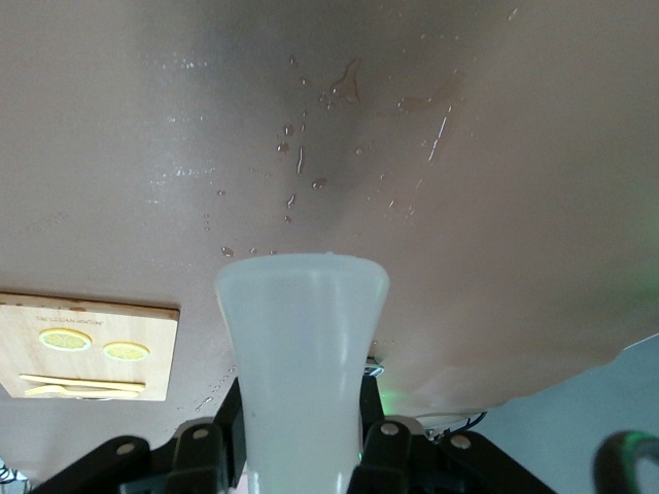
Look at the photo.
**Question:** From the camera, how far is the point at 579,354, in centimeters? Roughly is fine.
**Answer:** 78 centimeters

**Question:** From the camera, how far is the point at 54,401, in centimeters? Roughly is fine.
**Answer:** 74 centimeters

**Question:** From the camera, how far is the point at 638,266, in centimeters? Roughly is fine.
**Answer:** 52 centimeters

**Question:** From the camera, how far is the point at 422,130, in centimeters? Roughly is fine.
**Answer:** 31 centimeters

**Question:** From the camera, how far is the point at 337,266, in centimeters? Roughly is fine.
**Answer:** 13 centimeters

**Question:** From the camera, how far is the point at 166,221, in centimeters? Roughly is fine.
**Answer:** 37 centimeters

